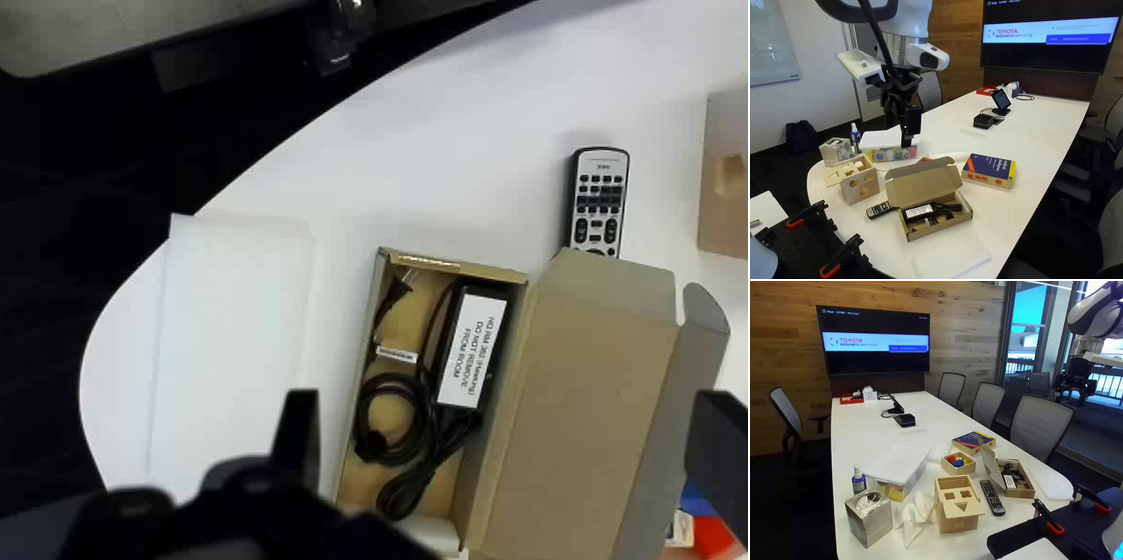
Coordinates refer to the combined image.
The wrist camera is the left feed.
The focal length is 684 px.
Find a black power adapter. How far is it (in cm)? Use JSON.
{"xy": [471, 351], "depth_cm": 58.9}
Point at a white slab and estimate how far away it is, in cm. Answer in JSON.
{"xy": [232, 344], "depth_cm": 58.5}
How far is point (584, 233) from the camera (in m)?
0.592
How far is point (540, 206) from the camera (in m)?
0.603
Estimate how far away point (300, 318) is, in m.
0.589
